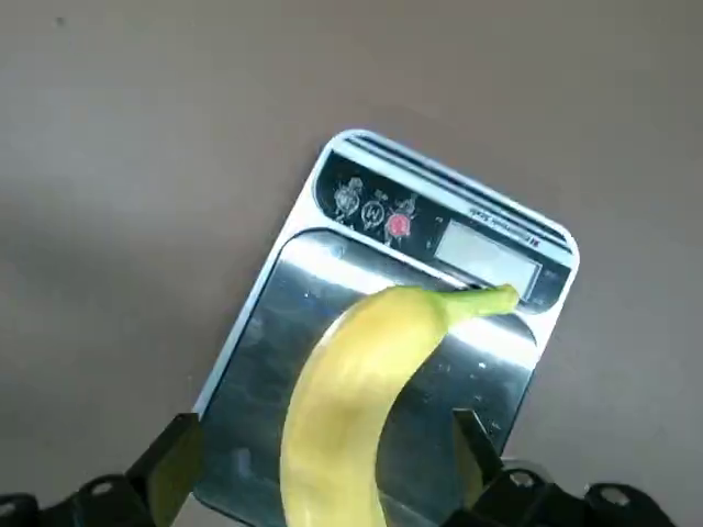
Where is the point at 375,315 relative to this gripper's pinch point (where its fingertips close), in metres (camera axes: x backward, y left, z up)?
(-0.021, -0.018, 0.034)

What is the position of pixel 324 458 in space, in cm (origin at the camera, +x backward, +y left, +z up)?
(-16.5, 1.1, -7.5)

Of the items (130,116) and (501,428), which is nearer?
(501,428)

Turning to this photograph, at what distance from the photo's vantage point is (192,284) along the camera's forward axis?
8.82 inches

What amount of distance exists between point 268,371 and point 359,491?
0.067 meters

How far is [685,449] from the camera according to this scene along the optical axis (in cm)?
23.2

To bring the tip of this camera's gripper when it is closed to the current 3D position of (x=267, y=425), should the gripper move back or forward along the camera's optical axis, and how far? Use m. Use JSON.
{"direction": "forward", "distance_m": 0.043}

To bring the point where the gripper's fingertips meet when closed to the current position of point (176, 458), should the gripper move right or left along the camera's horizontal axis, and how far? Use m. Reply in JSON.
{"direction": "left", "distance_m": 0.043}

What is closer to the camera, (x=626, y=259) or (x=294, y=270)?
(x=294, y=270)

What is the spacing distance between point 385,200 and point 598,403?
6.37 inches

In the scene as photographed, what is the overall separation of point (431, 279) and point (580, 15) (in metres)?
0.182

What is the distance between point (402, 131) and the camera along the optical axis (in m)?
0.236

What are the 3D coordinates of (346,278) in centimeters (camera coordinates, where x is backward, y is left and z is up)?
(-20.7, 0.3, -0.6)

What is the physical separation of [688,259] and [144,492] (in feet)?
0.927

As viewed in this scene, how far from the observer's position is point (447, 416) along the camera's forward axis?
204 millimetres

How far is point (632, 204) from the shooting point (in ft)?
0.785

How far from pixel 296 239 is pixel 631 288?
0.187 metres

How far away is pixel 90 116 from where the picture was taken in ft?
0.745

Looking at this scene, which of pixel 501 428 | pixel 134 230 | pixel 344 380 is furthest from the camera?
pixel 134 230

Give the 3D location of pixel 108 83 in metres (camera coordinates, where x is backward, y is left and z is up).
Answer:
(-0.229, 0.133, 0.099)

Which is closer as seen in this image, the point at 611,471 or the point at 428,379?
the point at 428,379

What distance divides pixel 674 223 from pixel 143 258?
0.968ft

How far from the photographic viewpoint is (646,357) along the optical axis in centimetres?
23.4

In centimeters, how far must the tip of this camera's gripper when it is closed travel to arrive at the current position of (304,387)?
1.9

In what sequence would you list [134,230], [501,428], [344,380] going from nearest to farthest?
[344,380], [501,428], [134,230]

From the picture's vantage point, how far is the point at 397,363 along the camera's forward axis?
172mm

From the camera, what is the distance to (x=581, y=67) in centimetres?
24.3
